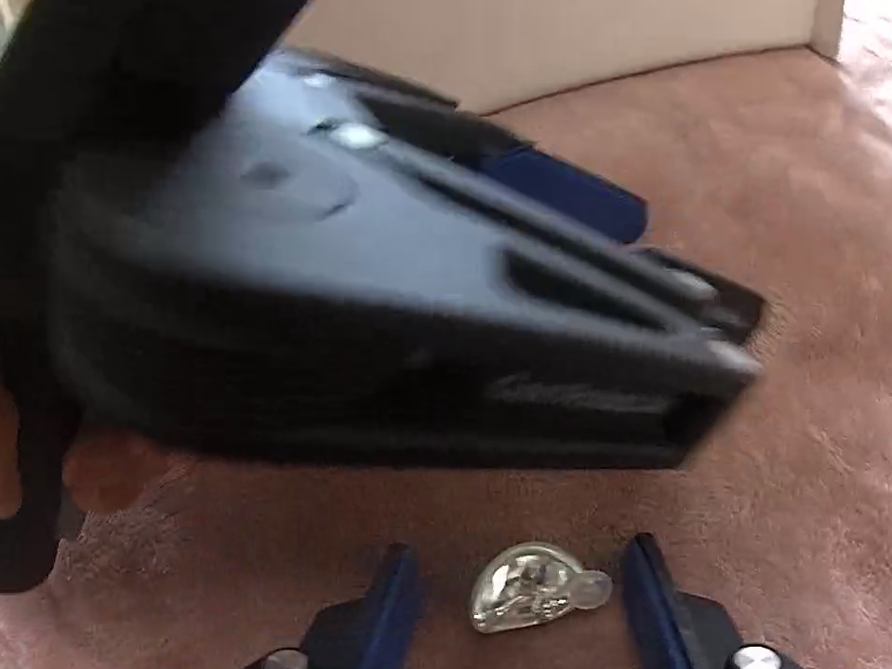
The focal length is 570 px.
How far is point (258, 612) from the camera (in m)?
0.119
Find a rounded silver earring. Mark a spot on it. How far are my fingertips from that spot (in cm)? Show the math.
Where the fingertips would meet: at (527, 564), depth ≈ 12.9 cm
Rounded silver earring: at (535, 590), depth ≈ 11.3 cm
Ahead = object depth - fingertip depth = 11.3 - 12.9 = -1.6 cm
Right of the fingertips ≈ 0.1 cm
Down from the fingertips ≈ 0.1 cm
Total distance = sqrt(ahead^2 + right^2 + down^2) = sqrt((-1.6)^2 + 0.1^2 + 0.1^2) = 1.6 cm
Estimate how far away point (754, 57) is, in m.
0.241
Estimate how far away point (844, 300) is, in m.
0.144
